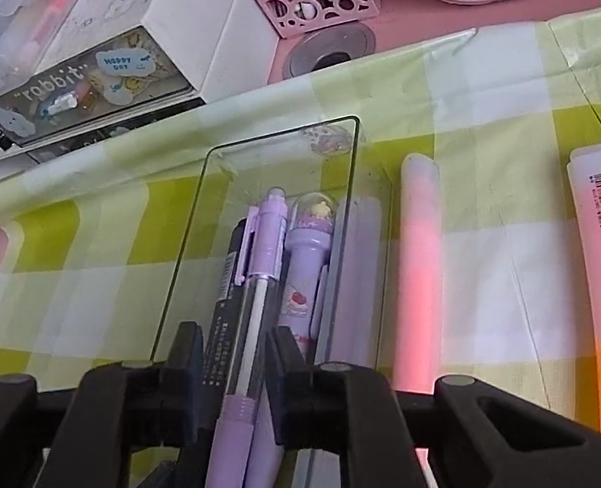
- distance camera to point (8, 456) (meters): 0.07
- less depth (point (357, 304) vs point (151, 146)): point (357, 304)
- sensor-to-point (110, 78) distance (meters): 0.27
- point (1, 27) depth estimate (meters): 0.25
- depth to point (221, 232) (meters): 0.28
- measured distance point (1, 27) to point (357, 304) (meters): 0.22
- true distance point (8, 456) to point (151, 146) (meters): 0.23
